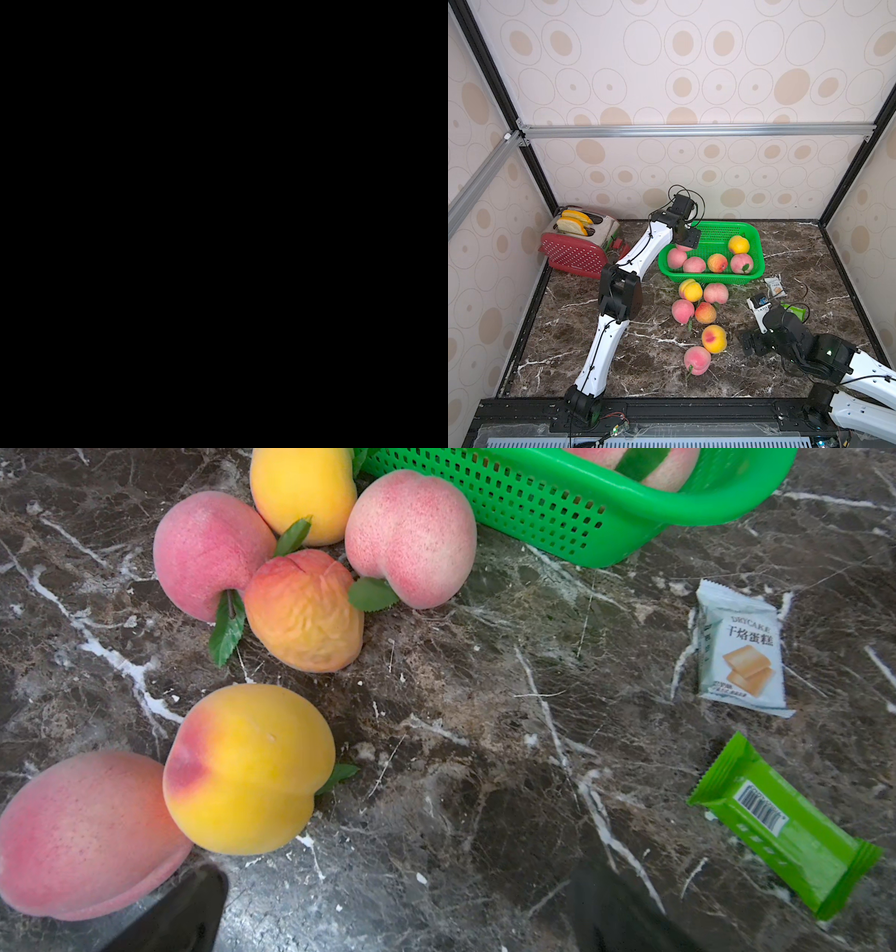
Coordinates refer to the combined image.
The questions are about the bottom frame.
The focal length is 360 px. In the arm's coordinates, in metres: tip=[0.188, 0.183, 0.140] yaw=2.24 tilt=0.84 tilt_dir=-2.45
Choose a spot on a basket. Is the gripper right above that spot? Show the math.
Basket: pixel (499, 486)
Going straight down, the gripper lands at: (407, 849)
Offset right in the picture ≈ 0.060 m
Offset up in the picture ≈ 0.200 m
Picture right, in the arm's axes = (cos(yaw), sin(yaw)) = (cos(2.24), sin(2.24)) = (-0.620, 0.784)
Picture up, in the arm's axes = (-sin(yaw), cos(yaw)) = (-0.784, -0.620)
Move = offset right * picture right + offset up * picture up = 0.060 * (-0.620, 0.784) + 0.200 * (-0.784, -0.620) = (-0.194, -0.077) m
New position = tip + move = (0.188, 0.183) + (-0.194, -0.077) = (-0.006, 0.106) m
Length of the move = sqrt((-0.194)^2 + (-0.077)^2) = 0.209 m
Lined up (within 0.02 m)? 0.209 >= 0.02, so no
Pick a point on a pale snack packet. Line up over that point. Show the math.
Pale snack packet: pixel (742, 650)
Going straight down, the gripper lands at: (407, 849)
Offset right in the picture ≈ 0.220 m
Offset up in the picture ≈ 0.112 m
Picture right, in the arm's axes = (cos(yaw), sin(yaw)) = (cos(2.24), sin(2.24)) = (-0.620, 0.784)
Picture up, in the arm's axes = (-sin(yaw), cos(yaw)) = (-0.784, -0.620)
Move = offset right * picture right + offset up * picture up = 0.220 * (-0.620, 0.784) + 0.112 * (-0.784, -0.620) = (-0.224, 0.103) m
New position = tip + move = (0.188, 0.183) + (-0.224, 0.103) = (-0.036, 0.286) m
Length of the move = sqrt((-0.224)^2 + 0.103^2) = 0.247 m
Already lined up (within 0.02 m)? 0.247 >= 0.02, so no
